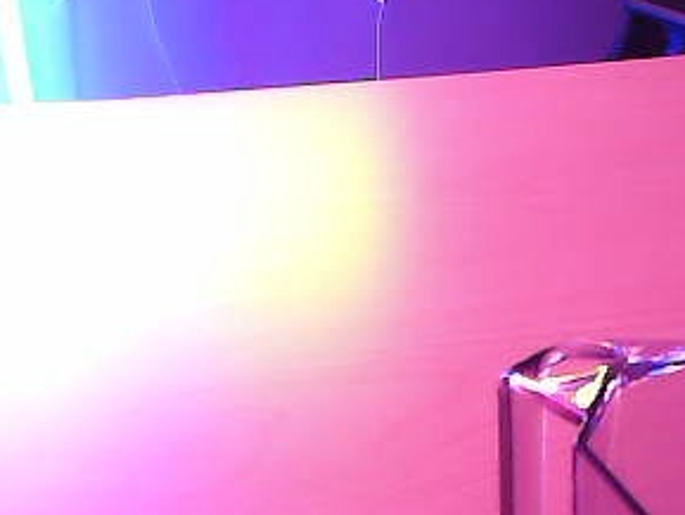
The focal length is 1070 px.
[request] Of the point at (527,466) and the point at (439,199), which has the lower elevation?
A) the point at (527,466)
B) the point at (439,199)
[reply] B
